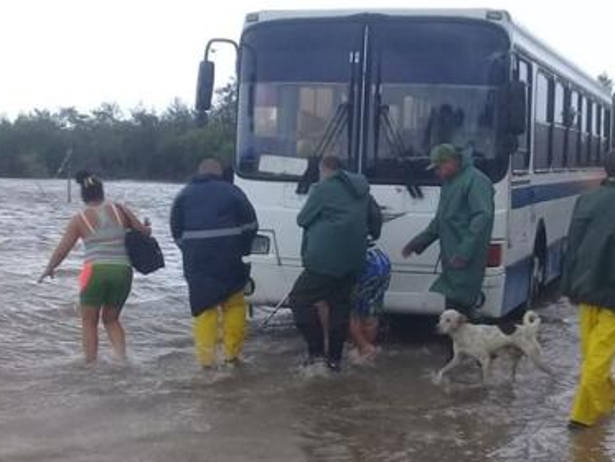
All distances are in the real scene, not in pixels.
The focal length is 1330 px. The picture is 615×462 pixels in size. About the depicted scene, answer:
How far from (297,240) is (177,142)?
6126 centimetres

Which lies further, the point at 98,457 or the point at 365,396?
the point at 365,396

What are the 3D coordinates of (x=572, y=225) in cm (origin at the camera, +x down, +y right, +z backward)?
(-4, 169, -840)

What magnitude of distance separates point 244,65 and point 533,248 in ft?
12.5

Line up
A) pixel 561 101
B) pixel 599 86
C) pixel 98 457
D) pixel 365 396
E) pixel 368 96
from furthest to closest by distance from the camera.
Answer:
pixel 599 86
pixel 561 101
pixel 368 96
pixel 365 396
pixel 98 457

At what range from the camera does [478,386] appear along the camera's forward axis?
10.2m

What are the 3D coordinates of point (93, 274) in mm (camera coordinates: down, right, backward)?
(348, -1697, -10558)

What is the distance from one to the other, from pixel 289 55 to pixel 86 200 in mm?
2363

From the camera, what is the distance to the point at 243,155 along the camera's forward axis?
38.4 feet

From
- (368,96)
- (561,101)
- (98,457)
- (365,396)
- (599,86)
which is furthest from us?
(599,86)

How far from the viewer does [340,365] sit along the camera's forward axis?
10.7 meters

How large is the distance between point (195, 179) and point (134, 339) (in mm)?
3153

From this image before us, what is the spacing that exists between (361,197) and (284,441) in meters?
2.62

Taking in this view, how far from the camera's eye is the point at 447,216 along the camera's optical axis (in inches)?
400

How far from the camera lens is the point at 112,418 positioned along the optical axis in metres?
9.00

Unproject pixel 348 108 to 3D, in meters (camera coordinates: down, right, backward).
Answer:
(-1.06, 0.36, -11.54)

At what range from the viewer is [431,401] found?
31.4 ft

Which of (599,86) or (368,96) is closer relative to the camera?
(368,96)

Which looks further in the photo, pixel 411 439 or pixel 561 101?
pixel 561 101

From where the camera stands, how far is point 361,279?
11.0 m

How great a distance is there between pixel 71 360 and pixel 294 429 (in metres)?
3.65

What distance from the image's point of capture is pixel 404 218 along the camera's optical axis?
11.3m

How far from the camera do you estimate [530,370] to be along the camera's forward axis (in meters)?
11.1
